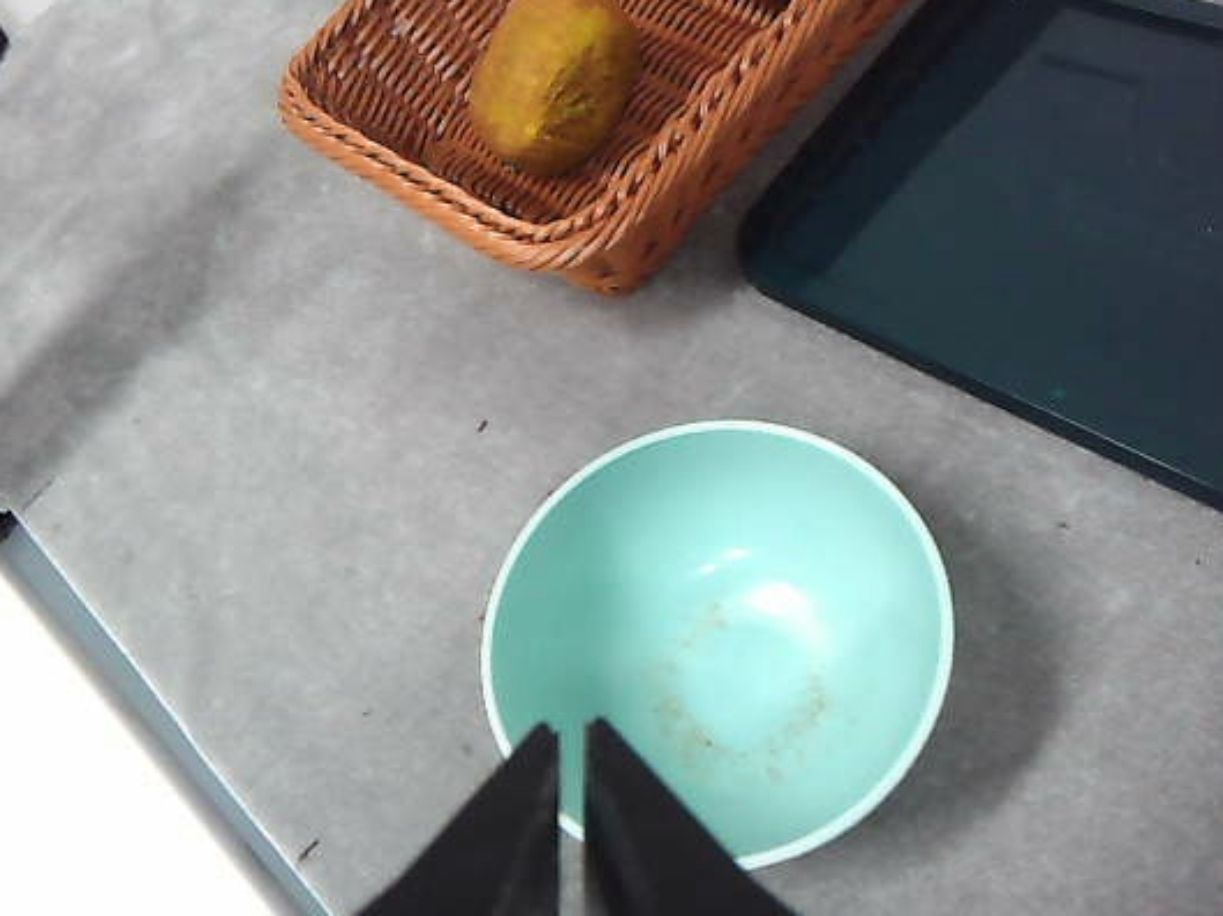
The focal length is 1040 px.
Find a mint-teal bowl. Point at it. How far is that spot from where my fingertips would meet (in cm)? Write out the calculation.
Where the fingertips would meet: pixel (574, 756), depth ≈ 12.3 cm
Mint-teal bowl: pixel (729, 591), depth ≈ 31.4 cm
Ahead = object depth - fingertip depth = 31.4 - 12.3 = 19.1 cm
Right of the fingertips ≈ 4.8 cm
Down from the fingertips ≈ -0.4 cm
Total distance = sqrt(ahead^2 + right^2 + down^2) = sqrt(19.1^2 + 4.8^2 + (-0.4)^2) = 19.7 cm
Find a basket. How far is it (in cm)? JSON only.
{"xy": [375, 86], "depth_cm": 43.8}
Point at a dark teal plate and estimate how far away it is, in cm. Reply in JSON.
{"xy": [1039, 207], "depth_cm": 34.2}
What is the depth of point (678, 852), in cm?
8.9
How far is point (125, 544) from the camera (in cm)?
42.1
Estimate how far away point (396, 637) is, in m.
0.357
